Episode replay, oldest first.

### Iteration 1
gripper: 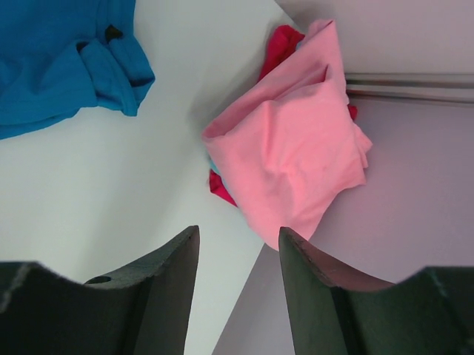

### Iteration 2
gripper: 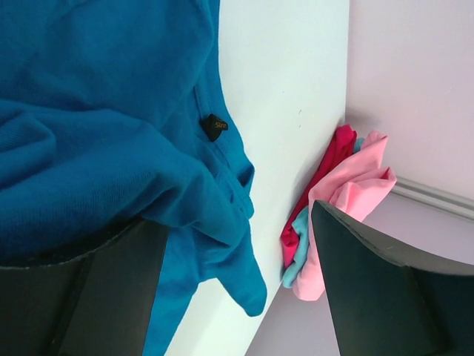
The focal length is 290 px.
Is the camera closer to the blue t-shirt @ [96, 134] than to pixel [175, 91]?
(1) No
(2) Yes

(2) Yes

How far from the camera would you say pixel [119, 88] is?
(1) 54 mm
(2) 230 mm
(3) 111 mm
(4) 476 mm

(3) 111 mm

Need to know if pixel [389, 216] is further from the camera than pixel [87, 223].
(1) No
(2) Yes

(2) Yes

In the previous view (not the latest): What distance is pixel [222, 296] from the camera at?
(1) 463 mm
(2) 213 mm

(1) 463 mm

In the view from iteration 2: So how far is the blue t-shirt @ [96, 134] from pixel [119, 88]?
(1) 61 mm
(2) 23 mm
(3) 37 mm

(2) 23 mm

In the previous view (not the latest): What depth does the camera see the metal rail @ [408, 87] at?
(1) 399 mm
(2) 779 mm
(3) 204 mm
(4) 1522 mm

(1) 399 mm

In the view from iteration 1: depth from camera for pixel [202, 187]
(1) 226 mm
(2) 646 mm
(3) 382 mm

(3) 382 mm

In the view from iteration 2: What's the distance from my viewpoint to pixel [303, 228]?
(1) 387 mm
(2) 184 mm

(1) 387 mm

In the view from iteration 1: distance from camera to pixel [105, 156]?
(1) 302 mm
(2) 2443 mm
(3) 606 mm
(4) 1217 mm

(1) 302 mm

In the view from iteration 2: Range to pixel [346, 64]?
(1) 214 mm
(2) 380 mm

(2) 380 mm

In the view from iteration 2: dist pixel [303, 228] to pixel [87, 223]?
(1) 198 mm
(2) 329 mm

(2) 329 mm

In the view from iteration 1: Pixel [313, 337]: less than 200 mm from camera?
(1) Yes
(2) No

(1) Yes

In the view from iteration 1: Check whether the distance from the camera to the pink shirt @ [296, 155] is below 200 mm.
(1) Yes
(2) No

(2) No

